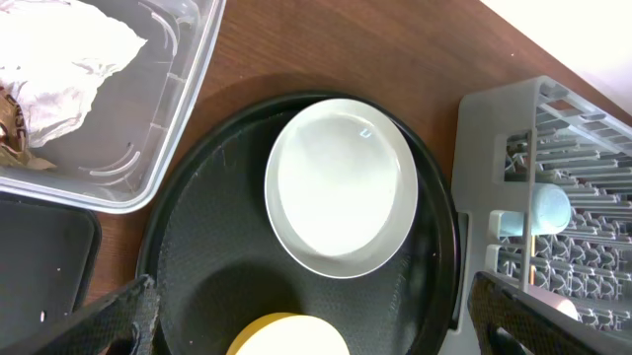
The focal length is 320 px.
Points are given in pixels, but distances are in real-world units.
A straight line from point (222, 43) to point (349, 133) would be 6.3 in long.
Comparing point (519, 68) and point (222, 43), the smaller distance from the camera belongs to point (222, 43).
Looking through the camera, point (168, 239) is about 10.8 in away.
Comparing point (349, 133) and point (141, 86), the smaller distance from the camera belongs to point (141, 86).
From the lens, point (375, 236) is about 14.6 in away.
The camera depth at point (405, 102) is 16.3 in.
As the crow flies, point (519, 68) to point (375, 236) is 16.1 in.
